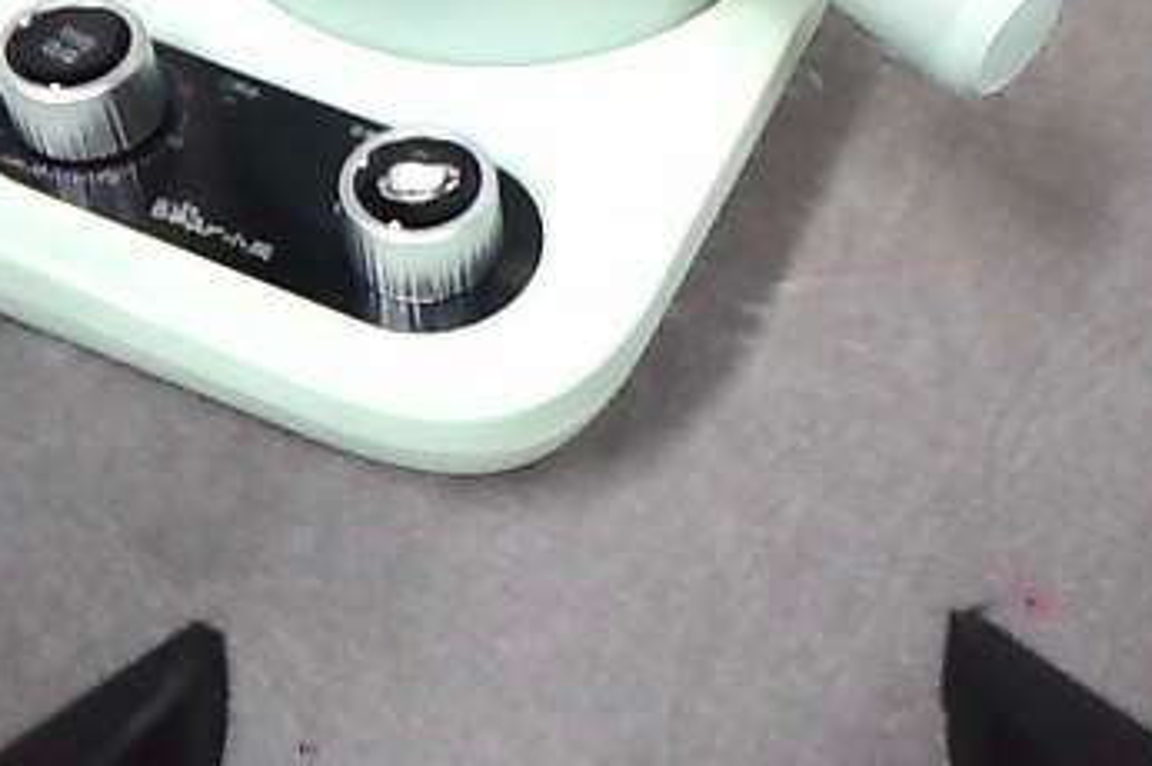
**Does the knob located at [78, 78] fit in 20 millimetres of space side to side?**
No

**how far away is the knob located at [78, 78] from the camera in this shot
Answer in millimeters.**
I'd say 321 millimetres.

